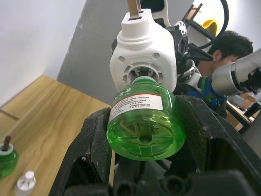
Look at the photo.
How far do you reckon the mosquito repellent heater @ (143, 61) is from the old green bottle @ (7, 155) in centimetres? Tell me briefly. Just about 23.8 centimeters.
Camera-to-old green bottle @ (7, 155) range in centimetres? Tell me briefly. Estimated at 22.2 centimeters.
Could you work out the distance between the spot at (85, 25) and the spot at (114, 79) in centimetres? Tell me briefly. Somewhere around 47.1 centimeters.
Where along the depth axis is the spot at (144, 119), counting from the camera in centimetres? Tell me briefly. 7.9 centimeters from the camera.
